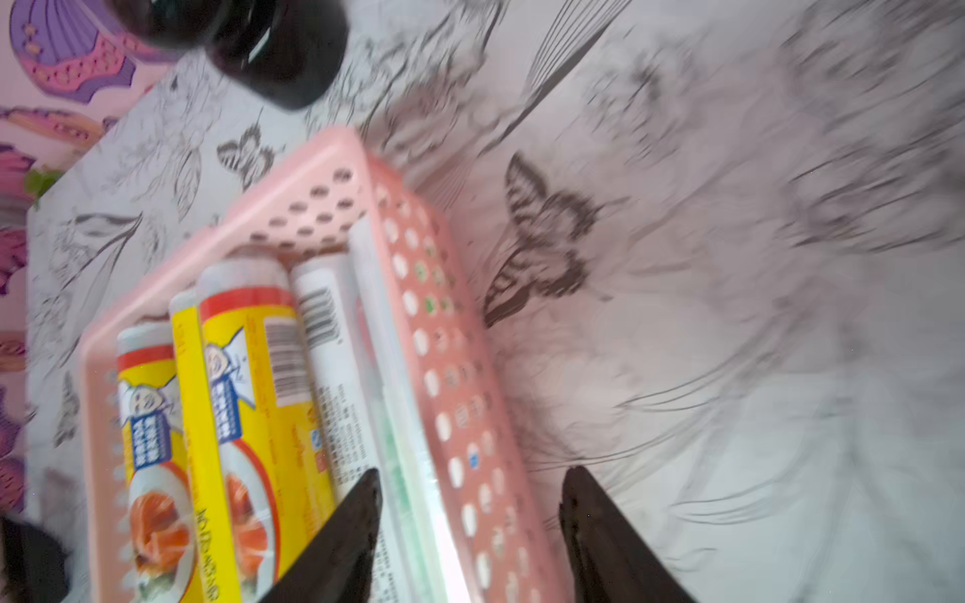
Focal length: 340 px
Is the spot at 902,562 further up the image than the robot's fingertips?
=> No
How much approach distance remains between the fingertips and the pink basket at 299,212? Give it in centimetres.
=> 10.4 centimetres
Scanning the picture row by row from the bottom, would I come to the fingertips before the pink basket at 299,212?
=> Yes
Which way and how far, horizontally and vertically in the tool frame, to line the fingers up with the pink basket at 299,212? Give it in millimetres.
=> Left by 88 millimetres and up by 48 millimetres
